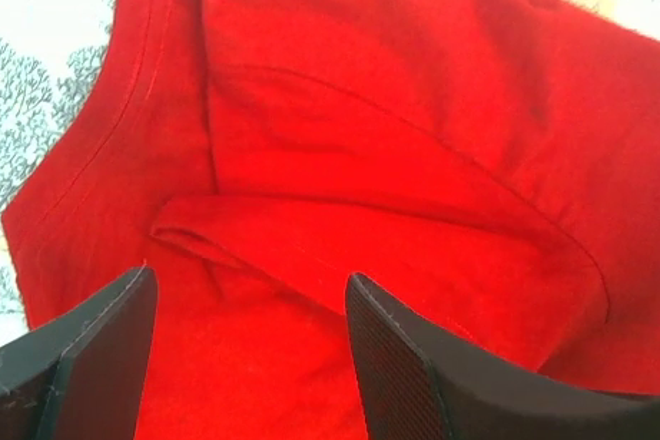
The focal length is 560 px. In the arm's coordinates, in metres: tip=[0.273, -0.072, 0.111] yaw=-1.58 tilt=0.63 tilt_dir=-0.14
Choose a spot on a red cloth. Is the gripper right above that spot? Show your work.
Red cloth: pixel (330, 98)
Where the gripper would land: (229, 207)
Offset right in the picture ~ 0.041 m
Offset up in the picture ~ 0.044 m
Picture right, in the arm's axes = (cos(yaw), sin(yaw)) = (cos(-1.58), sin(-1.58)) = (-0.009, -1.000)
Picture up, in the arm's axes = (-sin(yaw), cos(yaw)) = (1.000, -0.009)
Move = offset right * picture right + offset up * picture up = 0.041 * (-0.009, -1.000) + 0.044 * (1.000, -0.009) = (0.044, -0.041) m
New position = tip + move = (0.273, -0.072) + (0.044, -0.041) = (0.317, -0.113) m
Length of the move = sqrt(0.044**2 + (-0.041)**2) = 0.060 m
Lined up (within 0.02 m)? 0.060 >= 0.02, so no
